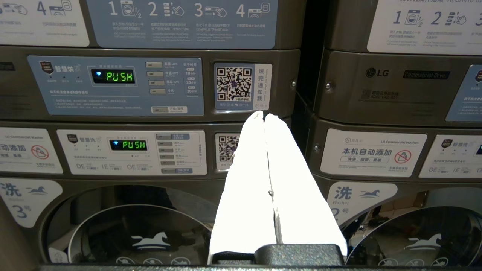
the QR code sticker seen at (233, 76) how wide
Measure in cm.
It's about 6.2 centimeters across.
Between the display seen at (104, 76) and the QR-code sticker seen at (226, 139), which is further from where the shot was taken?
the QR-code sticker
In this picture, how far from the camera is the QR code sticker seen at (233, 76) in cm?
Roughly 43.3 centimeters.
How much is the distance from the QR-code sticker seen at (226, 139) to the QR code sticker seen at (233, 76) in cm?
My estimate is 12.6 centimeters.
